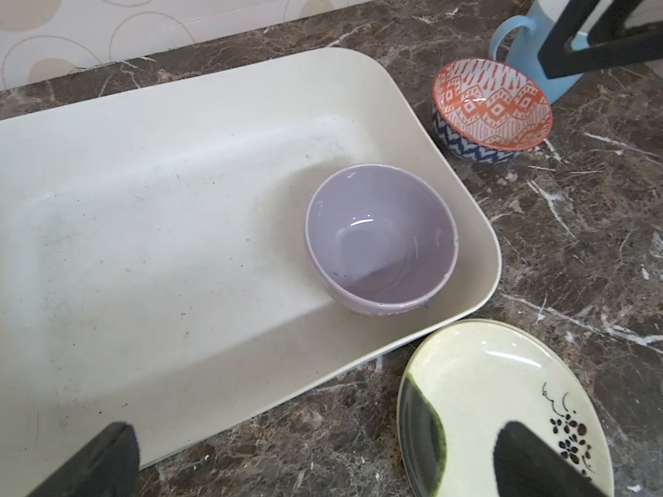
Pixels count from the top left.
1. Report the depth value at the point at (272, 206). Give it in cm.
34.4cm
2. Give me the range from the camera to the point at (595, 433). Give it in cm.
27.6cm
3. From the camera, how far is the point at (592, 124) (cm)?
44.7cm
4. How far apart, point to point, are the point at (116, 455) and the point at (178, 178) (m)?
0.298m
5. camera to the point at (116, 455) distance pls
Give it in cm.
8.5cm
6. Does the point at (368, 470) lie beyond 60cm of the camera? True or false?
false
